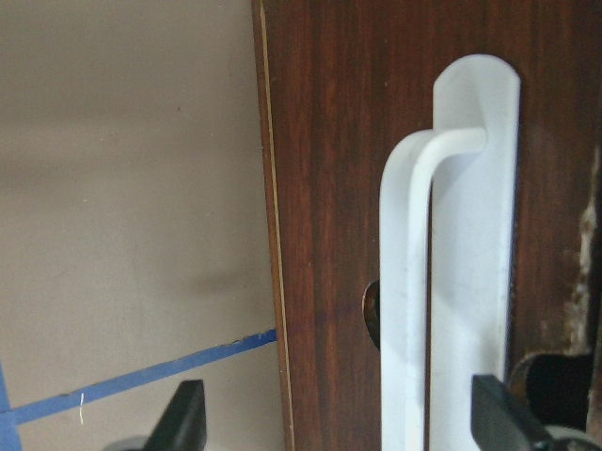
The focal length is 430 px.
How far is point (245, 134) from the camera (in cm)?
26.7
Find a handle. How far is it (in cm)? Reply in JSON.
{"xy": [475, 96], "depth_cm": 13.5}
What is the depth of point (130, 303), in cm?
24.7
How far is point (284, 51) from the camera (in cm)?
23.4
